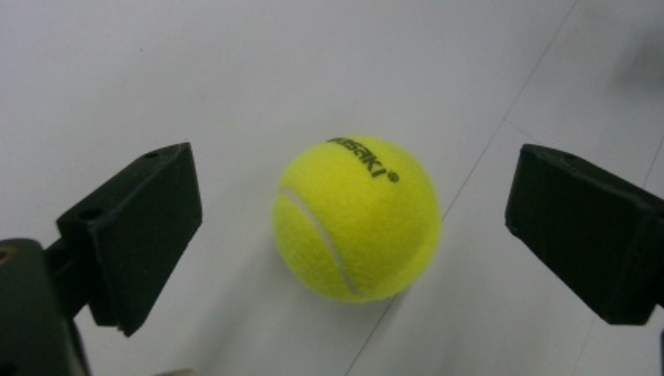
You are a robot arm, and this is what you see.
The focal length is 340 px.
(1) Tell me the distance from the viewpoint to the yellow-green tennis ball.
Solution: approximately 10.7 centimeters
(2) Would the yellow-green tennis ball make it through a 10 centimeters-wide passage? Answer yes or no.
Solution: yes
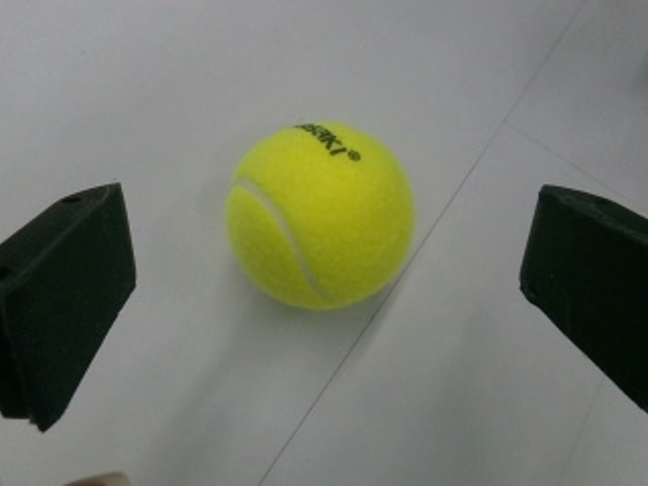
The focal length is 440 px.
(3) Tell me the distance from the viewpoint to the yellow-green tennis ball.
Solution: approximately 12.9 centimeters
